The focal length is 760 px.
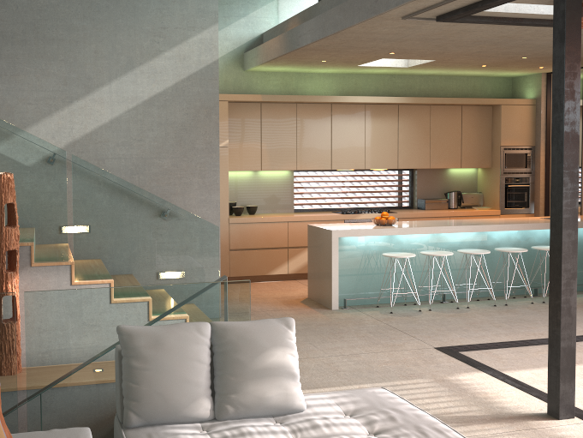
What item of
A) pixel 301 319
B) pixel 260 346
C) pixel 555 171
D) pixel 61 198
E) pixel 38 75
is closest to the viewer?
pixel 260 346

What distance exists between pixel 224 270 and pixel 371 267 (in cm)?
230

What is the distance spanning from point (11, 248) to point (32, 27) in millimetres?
2584

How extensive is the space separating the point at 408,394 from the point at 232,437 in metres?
2.28

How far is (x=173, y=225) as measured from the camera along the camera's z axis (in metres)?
6.60

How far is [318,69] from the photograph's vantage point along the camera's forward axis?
1061cm

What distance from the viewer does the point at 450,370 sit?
245 inches

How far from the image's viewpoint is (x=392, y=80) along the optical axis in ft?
37.8

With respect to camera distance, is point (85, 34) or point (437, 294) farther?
point (437, 294)

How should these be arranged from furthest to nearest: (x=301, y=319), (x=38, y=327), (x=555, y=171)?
(x=301, y=319)
(x=555, y=171)
(x=38, y=327)

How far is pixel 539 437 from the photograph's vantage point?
4.78 metres

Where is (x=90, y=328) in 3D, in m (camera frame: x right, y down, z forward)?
(-1.17, 0.64, 4.36)

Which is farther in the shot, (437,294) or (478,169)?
(478,169)

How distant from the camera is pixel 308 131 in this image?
10731mm

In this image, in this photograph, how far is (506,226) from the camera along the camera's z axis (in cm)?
923

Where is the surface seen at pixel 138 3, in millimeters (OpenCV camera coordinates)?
(-1573, -2216, 7640)

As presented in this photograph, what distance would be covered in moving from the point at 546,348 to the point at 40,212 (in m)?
4.64

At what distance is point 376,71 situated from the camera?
11.0 m

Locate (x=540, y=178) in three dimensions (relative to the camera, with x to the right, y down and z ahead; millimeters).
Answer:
(3744, -611, 11598)

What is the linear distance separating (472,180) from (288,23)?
4181 mm

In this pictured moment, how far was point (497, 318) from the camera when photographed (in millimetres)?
8196

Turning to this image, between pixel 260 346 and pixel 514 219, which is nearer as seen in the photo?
pixel 260 346

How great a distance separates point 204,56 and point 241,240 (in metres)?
3.14
